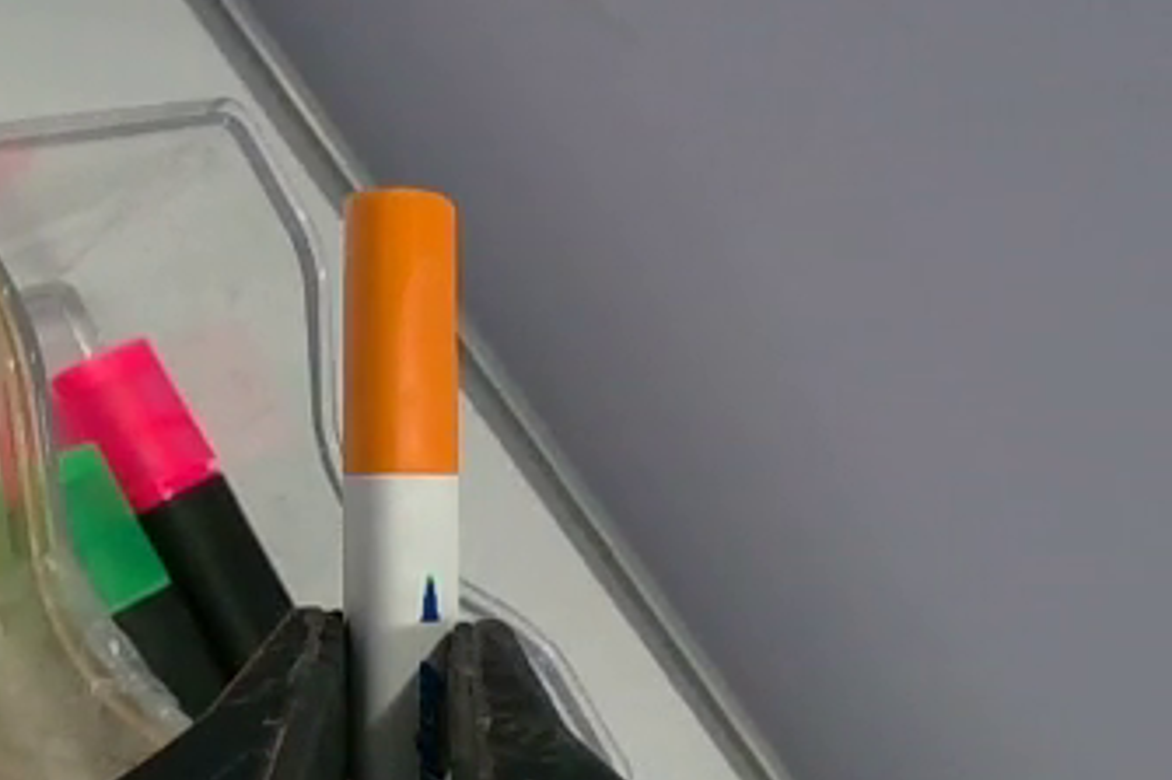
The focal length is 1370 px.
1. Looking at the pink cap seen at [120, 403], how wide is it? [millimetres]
21 mm.
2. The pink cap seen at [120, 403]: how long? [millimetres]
34 mm.
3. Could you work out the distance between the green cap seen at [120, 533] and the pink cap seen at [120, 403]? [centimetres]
3.0 cm.
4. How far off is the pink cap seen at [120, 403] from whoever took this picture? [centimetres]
28.2 cm.
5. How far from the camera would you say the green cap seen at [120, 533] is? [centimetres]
26.8 cm.
